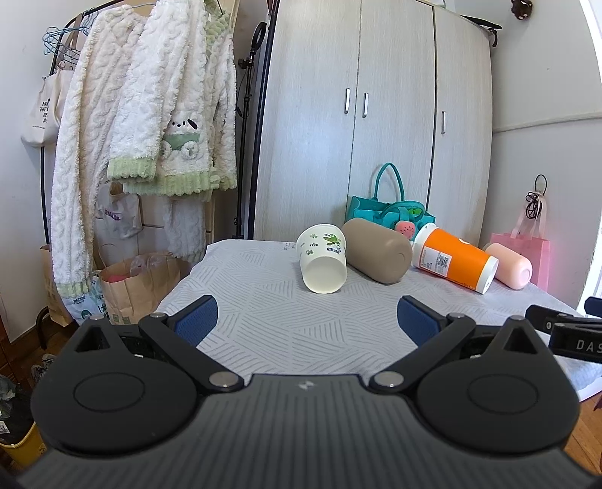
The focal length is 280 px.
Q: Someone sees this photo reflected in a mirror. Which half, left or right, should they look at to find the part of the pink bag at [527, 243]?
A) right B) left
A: B) left
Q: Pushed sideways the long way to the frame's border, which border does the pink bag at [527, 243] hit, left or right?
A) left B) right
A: A) left
